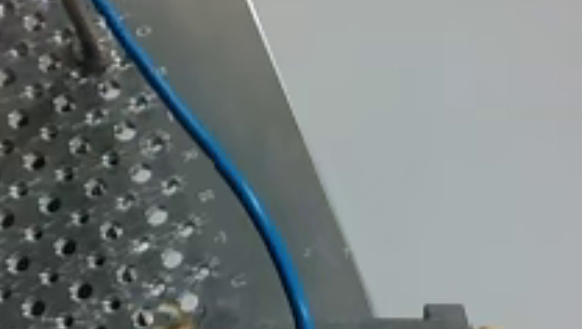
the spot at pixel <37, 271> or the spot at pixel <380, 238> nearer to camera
Going with the spot at pixel <37, 271>.
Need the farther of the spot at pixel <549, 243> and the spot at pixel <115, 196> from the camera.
The spot at pixel <549, 243> sits farther back.
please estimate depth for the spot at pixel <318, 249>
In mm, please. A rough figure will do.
About 360 millimetres from the camera.
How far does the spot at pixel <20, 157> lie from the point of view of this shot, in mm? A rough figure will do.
About 365 millimetres.
